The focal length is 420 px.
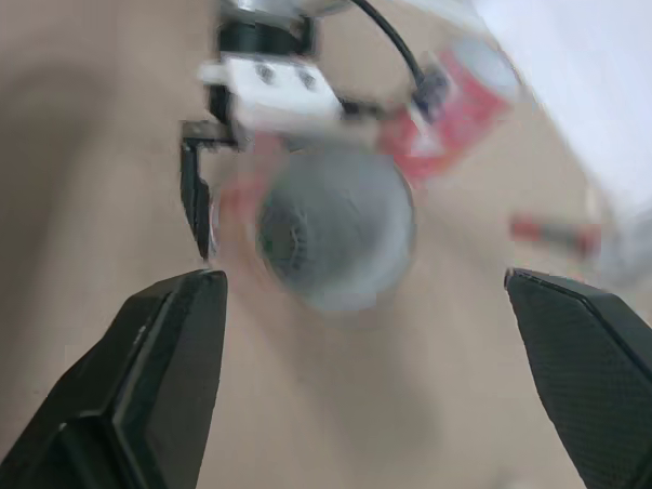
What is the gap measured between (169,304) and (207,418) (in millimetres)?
27

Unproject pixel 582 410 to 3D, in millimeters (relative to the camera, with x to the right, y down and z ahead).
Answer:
(46, 30, 75)

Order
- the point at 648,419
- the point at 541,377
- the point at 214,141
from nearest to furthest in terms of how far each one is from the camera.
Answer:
1. the point at 648,419
2. the point at 541,377
3. the point at 214,141

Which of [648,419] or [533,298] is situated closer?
[648,419]

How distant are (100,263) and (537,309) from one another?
8.85 inches

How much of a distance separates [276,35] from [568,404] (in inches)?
7.81

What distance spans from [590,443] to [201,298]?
75 millimetres

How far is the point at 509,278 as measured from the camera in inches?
4.08

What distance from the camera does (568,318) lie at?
0.08 metres

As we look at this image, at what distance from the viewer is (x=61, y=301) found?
0.21 m

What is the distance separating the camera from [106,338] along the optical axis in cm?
6.6

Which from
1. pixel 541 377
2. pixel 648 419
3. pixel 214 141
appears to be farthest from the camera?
pixel 214 141

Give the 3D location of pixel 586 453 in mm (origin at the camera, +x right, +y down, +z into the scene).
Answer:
(46, 37, 74)

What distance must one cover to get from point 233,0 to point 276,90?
55 millimetres

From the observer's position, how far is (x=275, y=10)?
207 mm

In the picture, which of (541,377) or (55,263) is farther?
(55,263)

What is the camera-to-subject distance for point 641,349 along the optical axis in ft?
0.21

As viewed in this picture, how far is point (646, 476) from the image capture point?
0.203 feet

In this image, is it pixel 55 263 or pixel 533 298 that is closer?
pixel 533 298

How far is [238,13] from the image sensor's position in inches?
7.91

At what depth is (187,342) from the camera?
0.07 m

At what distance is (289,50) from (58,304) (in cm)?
17.4

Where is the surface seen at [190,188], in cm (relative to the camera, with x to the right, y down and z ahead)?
(-7.4, -3.0, 23.0)
